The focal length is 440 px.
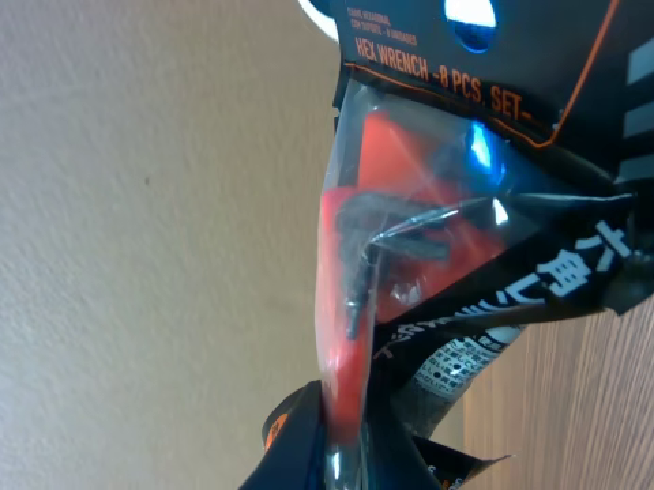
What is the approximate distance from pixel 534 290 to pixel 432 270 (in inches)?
0.72

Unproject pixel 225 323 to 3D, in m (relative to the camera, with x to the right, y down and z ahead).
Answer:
(-0.064, 0.050, 0.283)

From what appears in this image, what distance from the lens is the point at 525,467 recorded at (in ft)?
1.116

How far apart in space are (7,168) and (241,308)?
0.141 meters

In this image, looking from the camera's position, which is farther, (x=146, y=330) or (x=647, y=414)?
(x=146, y=330)

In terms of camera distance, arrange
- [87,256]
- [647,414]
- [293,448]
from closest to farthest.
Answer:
[293,448], [647,414], [87,256]

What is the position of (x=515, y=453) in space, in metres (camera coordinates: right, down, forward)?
(0.154, 0.170, 0.350)

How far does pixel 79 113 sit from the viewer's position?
0.641ft

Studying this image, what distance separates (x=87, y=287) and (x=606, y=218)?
0.798 feet

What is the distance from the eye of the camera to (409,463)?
60mm

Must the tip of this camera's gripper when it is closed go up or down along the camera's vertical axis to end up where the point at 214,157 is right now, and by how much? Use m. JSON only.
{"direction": "up", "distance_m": 0.078}

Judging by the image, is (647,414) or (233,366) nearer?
(647,414)

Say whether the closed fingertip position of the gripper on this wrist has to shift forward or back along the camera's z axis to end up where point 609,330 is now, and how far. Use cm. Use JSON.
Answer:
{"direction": "forward", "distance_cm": 9.9}

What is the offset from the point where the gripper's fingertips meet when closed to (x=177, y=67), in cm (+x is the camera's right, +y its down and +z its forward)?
(-7.0, -11.3, 10.4)

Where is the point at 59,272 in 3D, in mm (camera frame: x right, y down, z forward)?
(-136, 14, 229)

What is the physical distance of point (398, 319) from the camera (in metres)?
0.088

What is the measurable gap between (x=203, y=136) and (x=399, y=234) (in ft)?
0.525

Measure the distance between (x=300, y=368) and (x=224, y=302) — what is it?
0.294 ft

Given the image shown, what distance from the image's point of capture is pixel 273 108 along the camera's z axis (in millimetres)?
223

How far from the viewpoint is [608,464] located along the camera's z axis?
23.4 centimetres

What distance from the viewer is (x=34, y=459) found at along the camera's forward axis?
0.286m

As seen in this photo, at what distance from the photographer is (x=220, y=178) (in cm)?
23.3

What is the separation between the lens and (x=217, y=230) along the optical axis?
248 millimetres

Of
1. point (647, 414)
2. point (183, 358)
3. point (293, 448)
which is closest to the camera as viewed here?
point (293, 448)

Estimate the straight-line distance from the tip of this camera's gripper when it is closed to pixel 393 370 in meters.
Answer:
0.013

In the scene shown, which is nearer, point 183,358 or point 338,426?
point 338,426

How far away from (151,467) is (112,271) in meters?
0.174
